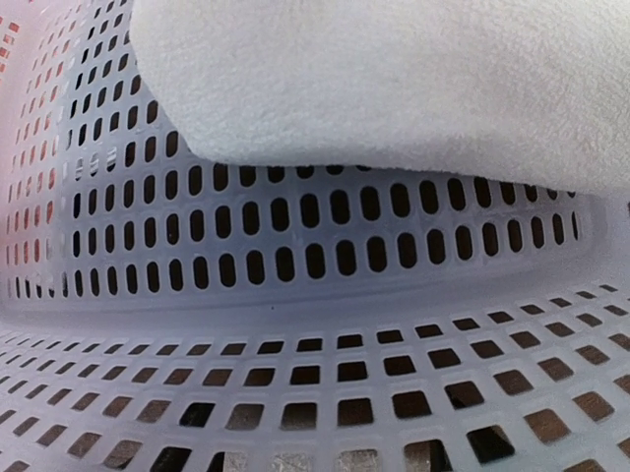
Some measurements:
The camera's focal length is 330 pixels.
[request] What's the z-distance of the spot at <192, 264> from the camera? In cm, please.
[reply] Approximately 12.0 cm.
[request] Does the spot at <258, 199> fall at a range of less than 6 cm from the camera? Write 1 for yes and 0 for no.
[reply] 0
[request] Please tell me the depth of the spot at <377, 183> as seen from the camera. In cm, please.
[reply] Approximately 11.9 cm.
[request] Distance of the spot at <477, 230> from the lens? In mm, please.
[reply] Close to 112 mm.
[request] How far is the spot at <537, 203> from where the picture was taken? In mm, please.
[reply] Approximately 110 mm.
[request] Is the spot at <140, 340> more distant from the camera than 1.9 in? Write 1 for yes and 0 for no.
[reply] 1
